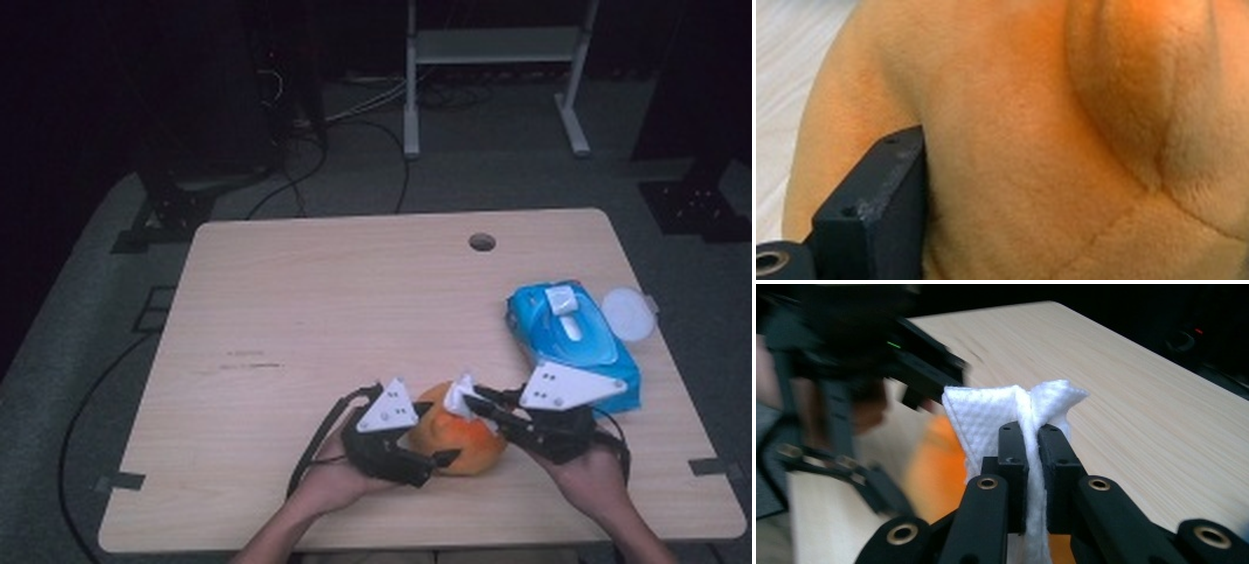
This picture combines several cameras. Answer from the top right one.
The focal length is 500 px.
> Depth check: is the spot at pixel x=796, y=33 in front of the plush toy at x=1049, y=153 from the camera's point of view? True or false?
False
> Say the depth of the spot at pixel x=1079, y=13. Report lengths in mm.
72 millimeters from the camera.
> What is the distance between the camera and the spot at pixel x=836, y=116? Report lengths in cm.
About 9.9 centimeters.
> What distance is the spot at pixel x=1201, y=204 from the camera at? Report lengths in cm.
About 7.3 centimeters from the camera.
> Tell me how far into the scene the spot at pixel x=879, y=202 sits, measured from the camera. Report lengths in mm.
Maybe 70 millimeters.
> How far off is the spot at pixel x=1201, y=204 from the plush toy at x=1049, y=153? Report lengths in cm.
Best guess: 2.4 centimeters.
